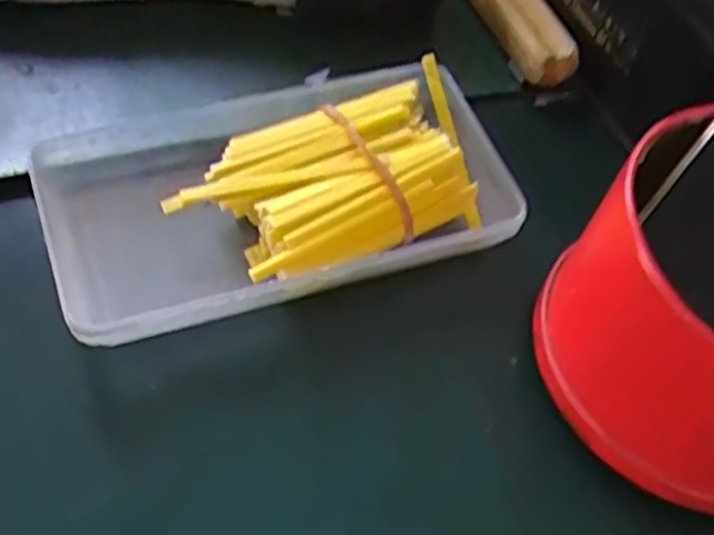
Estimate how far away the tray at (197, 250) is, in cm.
28.1
